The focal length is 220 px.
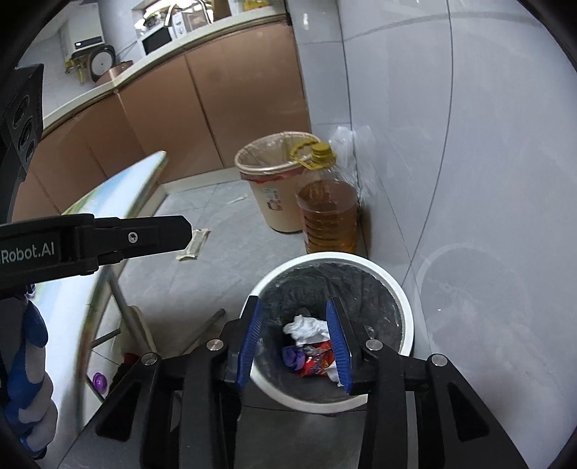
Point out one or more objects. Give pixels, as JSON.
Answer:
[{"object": "small paper scrap", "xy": [193, 245]}]

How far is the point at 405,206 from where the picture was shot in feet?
0.937

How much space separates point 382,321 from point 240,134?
36.45 inches

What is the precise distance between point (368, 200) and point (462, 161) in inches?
17.59

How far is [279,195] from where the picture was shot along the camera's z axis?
0.633 meters

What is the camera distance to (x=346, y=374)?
0.068 meters

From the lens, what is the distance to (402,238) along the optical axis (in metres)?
0.318

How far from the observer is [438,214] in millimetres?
187

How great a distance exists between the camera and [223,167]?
1.031 metres

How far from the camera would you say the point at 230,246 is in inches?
31.20

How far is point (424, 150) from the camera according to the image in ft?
0.635

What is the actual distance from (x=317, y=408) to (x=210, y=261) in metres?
0.653

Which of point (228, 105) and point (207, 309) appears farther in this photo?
point (228, 105)

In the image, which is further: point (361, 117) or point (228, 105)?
point (228, 105)

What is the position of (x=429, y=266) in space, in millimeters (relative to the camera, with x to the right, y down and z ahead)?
(154, 23, 217)

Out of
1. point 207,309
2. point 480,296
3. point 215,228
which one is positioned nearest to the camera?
point 480,296

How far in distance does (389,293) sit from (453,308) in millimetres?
152

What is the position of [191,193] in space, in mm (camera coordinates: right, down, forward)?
(-569, -290, 1121)
